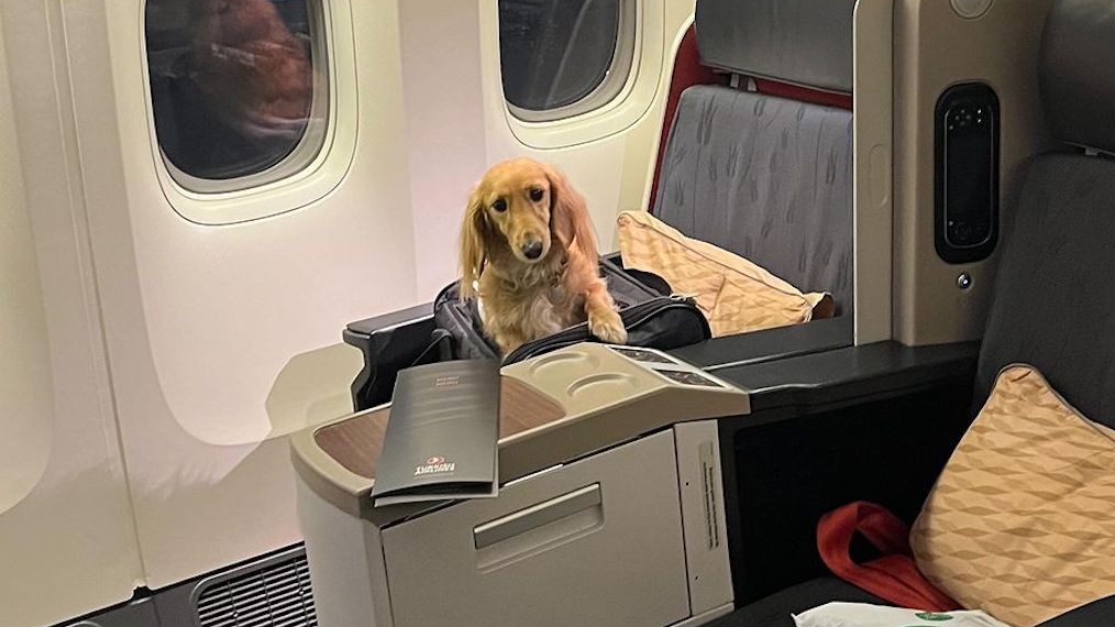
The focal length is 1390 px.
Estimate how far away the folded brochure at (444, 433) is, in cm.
182.3
